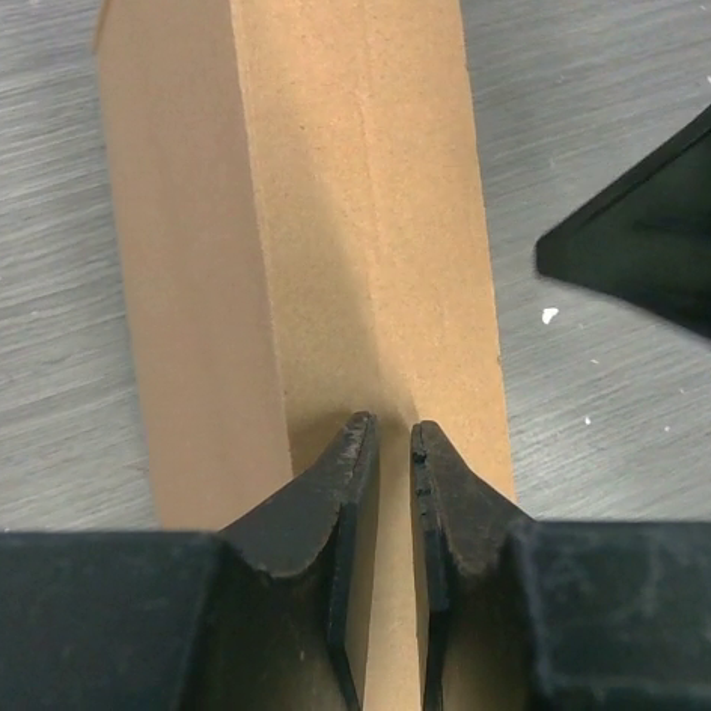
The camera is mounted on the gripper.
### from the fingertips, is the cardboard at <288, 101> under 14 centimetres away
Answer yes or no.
Yes.

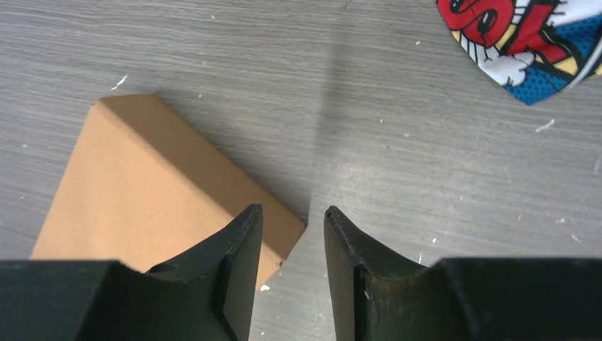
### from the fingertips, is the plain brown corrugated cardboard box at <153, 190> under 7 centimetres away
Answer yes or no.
No.

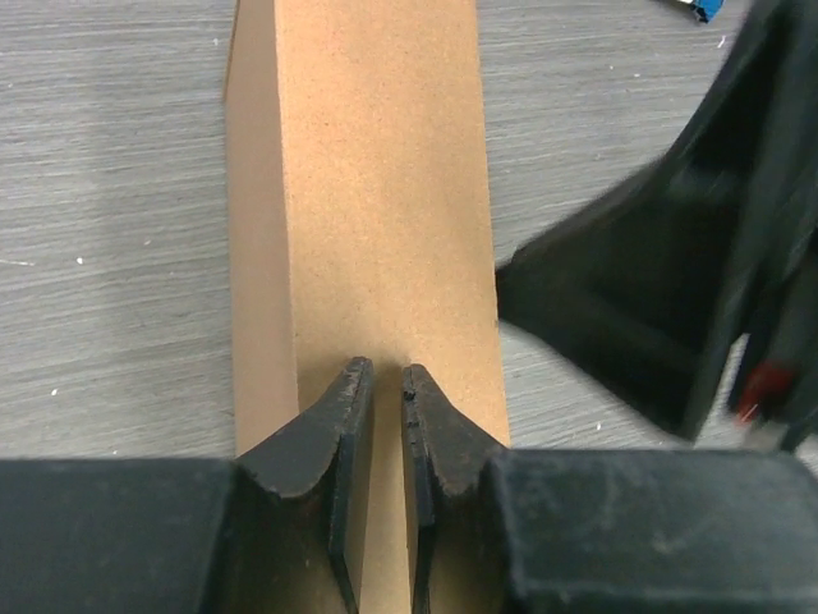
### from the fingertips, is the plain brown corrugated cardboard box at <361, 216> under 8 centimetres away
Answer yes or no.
Yes.

